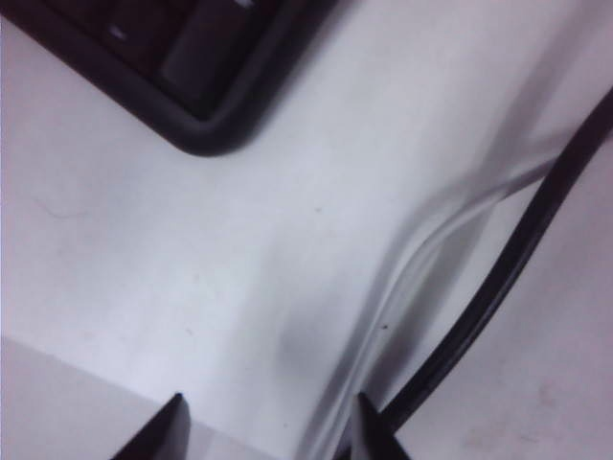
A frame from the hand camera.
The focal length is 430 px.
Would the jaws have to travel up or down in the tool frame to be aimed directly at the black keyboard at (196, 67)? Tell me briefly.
The gripper should go up.

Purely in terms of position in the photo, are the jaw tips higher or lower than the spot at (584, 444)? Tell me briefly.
In the photo, the jaw tips appear higher than the spot at (584, 444).

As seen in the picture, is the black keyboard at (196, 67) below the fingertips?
No.

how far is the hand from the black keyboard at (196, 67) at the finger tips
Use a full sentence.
The separation between the fingertips and the black keyboard at (196, 67) measures 85 millimeters.

